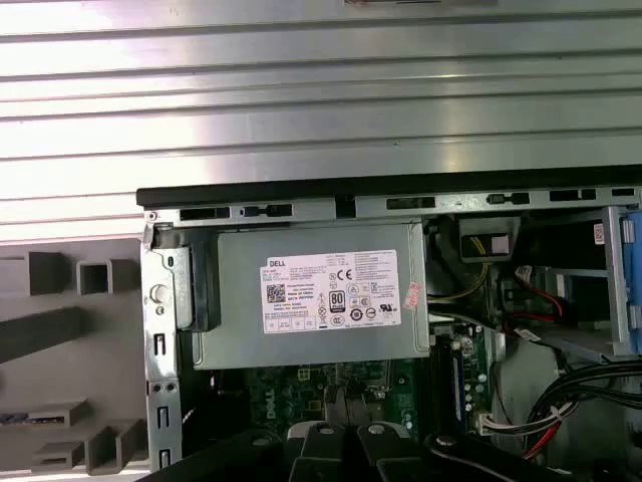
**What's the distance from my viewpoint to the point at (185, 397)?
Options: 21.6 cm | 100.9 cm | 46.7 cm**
21.6 cm

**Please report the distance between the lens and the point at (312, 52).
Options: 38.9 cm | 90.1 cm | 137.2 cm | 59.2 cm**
38.9 cm

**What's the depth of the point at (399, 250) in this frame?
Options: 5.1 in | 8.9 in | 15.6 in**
8.9 in

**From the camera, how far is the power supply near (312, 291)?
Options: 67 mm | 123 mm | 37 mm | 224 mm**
224 mm

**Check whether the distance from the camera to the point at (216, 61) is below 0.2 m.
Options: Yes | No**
No

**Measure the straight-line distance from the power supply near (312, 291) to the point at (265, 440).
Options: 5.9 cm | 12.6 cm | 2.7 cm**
12.6 cm

